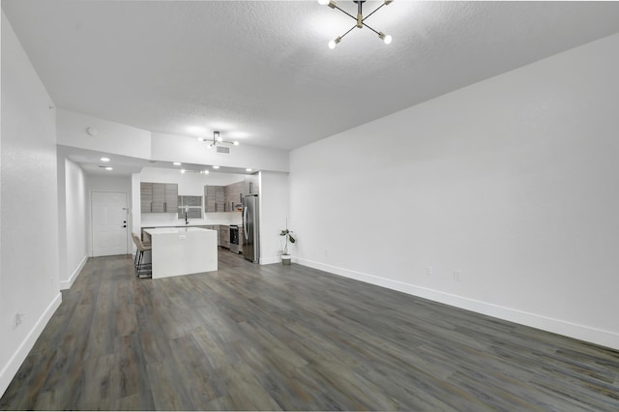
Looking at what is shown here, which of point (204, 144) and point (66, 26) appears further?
point (204, 144)

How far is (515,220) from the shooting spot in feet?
10.3

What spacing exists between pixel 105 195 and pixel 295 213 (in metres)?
5.96

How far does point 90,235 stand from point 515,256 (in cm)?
1007

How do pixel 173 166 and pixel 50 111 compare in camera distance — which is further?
pixel 173 166

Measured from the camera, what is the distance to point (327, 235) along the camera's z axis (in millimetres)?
5891

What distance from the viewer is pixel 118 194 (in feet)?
27.5

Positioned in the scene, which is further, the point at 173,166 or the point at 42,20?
the point at 173,166

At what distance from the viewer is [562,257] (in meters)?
2.85

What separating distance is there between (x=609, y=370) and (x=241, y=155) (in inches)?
246

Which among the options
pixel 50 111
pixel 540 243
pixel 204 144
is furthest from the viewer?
pixel 204 144

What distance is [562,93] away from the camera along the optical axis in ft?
9.36

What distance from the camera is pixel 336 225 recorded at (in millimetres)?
5660

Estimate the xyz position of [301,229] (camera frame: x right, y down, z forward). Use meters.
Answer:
(-0.20, 0.58, 6.70)

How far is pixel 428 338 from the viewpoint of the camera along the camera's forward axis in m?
2.82

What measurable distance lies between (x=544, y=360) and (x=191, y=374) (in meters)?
3.03

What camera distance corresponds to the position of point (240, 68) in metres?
3.00

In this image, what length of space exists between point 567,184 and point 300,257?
5.10 metres

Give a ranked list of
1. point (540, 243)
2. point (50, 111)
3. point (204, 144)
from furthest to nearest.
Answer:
point (204, 144) > point (50, 111) > point (540, 243)

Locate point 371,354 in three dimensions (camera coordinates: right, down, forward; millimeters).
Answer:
(576, 1372, 2508)

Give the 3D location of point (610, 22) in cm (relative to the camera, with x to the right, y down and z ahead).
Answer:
(266, -162, 239)

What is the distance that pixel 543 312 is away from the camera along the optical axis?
2.96m

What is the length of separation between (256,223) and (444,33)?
5.54 meters
